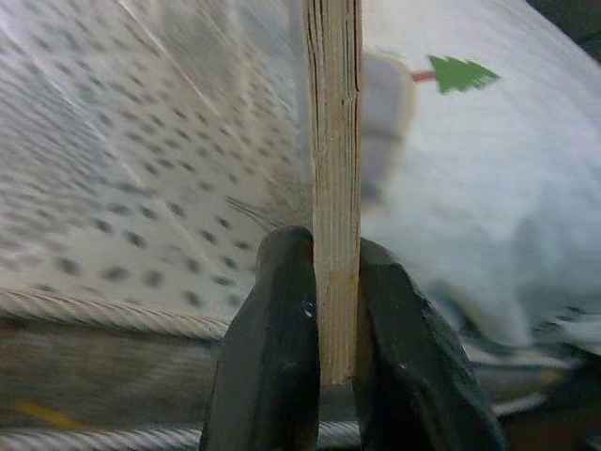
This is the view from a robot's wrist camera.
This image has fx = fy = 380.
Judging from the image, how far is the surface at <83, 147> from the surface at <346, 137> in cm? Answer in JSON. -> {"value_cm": 17.1}
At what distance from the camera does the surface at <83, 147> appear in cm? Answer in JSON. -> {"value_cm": 19.2}
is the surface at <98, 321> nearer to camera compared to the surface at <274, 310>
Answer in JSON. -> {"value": false}
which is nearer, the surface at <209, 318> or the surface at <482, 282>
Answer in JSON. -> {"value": "surface at <209, 318>"}
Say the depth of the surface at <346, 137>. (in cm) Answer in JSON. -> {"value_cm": 7.1}
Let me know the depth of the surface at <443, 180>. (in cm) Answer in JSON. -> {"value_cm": 24.5}
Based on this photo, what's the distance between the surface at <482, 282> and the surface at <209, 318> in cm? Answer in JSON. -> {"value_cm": 17.6}
